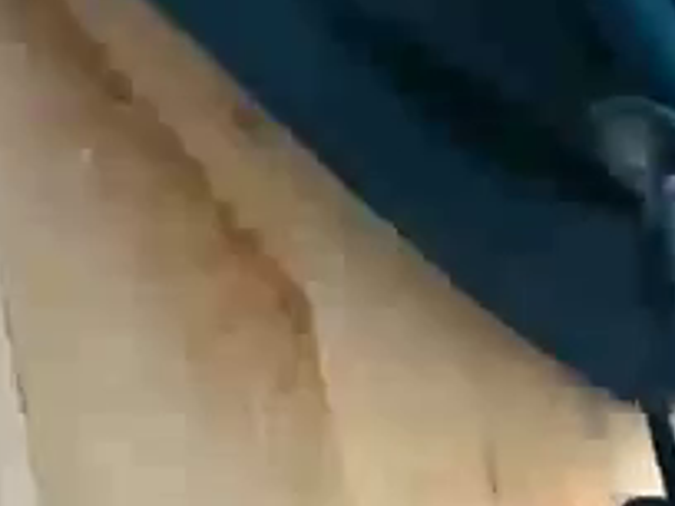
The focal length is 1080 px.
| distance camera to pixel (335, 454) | 19.4 cm |
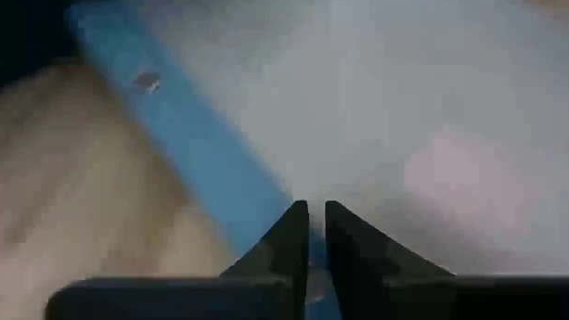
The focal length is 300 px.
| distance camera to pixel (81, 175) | 12.0 cm |
